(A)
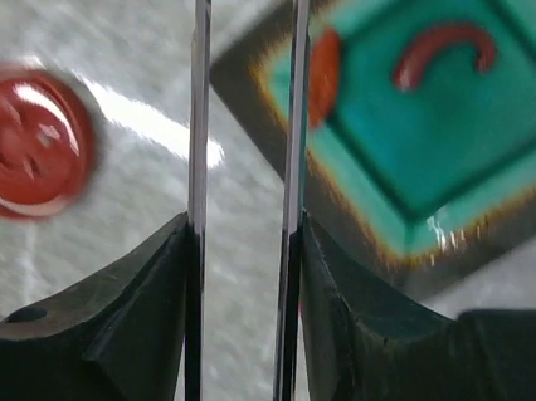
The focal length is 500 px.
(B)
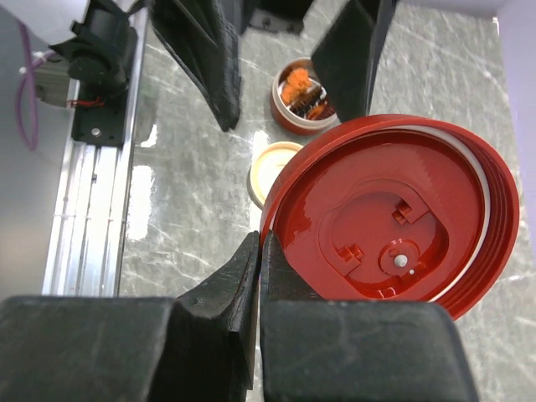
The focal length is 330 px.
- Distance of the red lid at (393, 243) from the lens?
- 16.0 centimetres
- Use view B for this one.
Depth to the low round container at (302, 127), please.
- 51.2 centimetres
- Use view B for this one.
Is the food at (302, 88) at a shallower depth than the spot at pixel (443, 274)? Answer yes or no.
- no
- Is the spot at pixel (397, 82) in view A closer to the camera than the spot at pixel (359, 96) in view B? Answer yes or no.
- no
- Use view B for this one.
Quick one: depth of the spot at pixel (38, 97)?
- 47.6 centimetres
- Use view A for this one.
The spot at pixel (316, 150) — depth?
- 31.5 centimetres
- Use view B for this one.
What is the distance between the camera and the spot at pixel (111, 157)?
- 48.2 centimetres
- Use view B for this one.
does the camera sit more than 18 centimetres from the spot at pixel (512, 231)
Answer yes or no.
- no
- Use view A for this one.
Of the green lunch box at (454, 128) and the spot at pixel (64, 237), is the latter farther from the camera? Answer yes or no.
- yes
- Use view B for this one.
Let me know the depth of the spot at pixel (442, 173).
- 14.4 centimetres
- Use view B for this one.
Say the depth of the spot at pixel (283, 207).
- 14.6 centimetres
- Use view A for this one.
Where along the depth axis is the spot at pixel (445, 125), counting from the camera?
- 30.1 centimetres
